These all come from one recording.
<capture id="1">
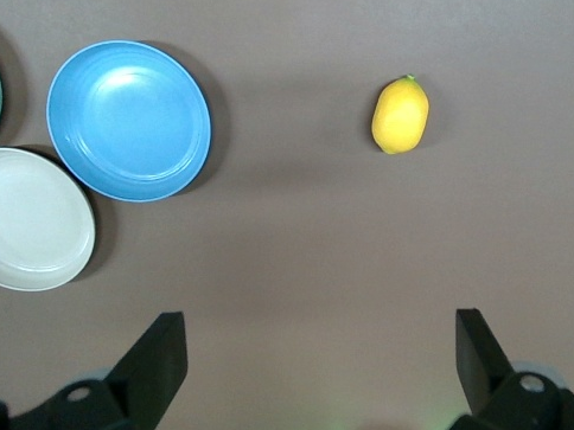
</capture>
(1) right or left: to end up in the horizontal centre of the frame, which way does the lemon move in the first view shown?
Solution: left
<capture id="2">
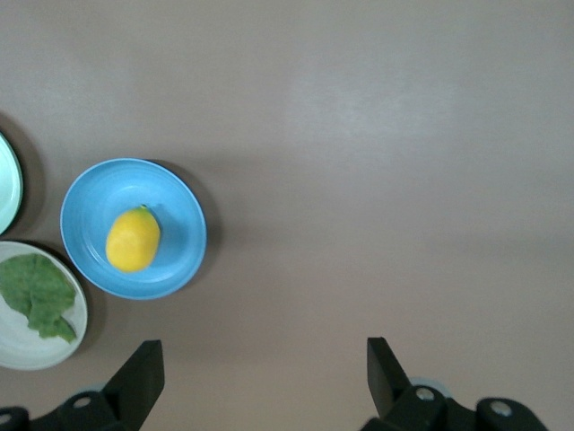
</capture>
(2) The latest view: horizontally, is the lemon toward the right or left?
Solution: left
